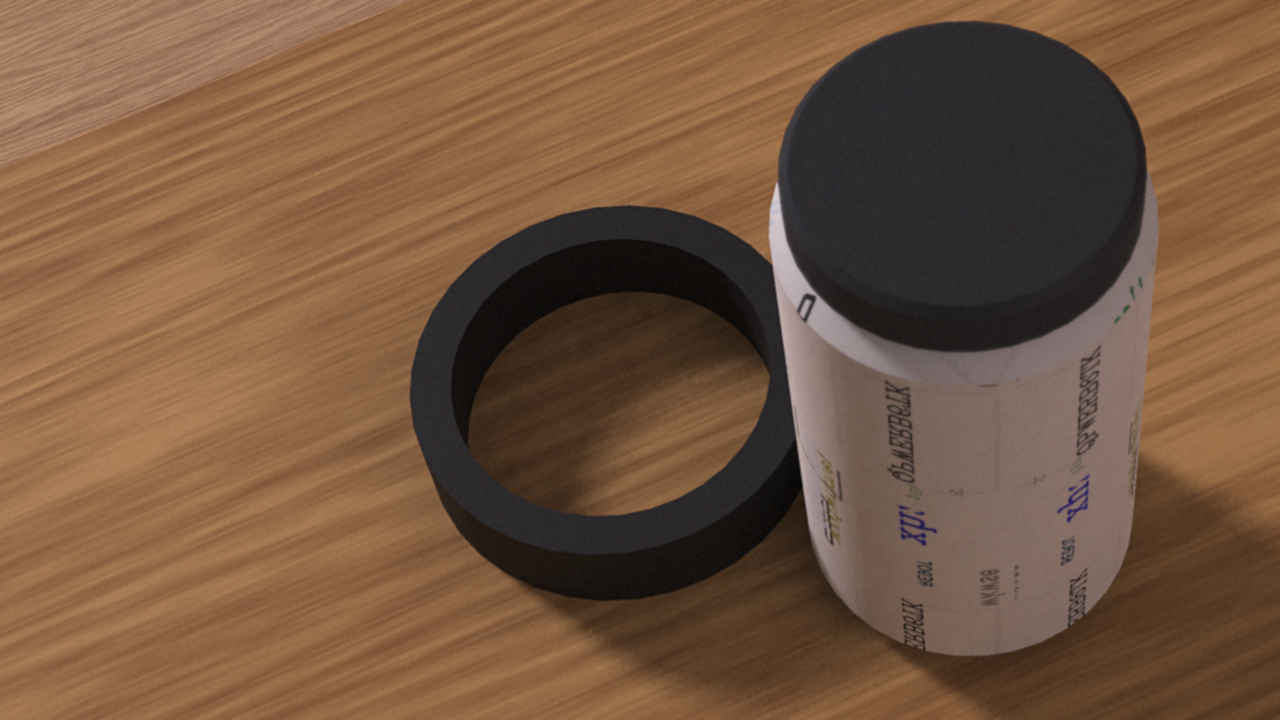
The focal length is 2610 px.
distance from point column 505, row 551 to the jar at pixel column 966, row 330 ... 7 inches
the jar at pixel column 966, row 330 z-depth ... 19 inches
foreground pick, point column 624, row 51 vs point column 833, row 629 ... point column 833, row 629
